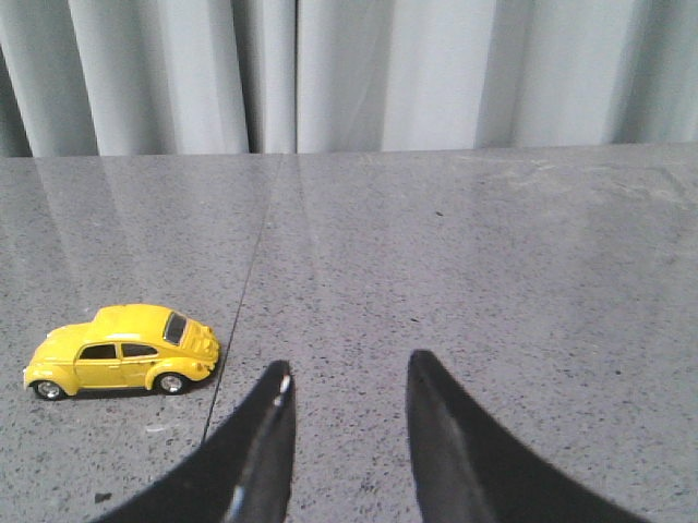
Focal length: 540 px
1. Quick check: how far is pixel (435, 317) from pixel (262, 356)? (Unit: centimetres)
approximately 12.0 centimetres
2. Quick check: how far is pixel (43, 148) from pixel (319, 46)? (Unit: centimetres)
approximately 37.5 centimetres
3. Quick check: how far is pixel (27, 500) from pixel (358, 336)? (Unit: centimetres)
approximately 19.6 centimetres
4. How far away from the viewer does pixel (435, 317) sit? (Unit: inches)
approximately 14.5 inches
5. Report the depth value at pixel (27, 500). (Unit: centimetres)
approximately 25.2 centimetres
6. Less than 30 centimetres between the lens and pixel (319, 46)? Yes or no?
no
